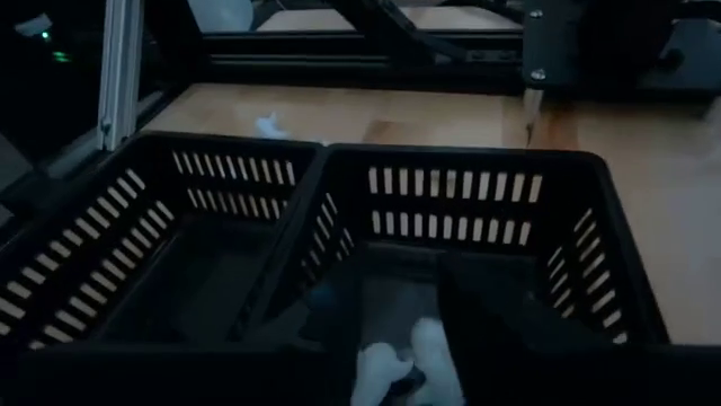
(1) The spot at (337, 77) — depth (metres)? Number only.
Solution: 0.31
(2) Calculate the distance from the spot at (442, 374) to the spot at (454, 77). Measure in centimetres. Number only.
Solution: 22
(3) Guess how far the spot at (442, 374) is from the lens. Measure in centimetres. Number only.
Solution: 13
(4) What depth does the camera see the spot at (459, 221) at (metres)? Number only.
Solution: 0.17
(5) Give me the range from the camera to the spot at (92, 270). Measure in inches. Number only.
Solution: 7
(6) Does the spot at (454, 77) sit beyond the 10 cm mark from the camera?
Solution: yep
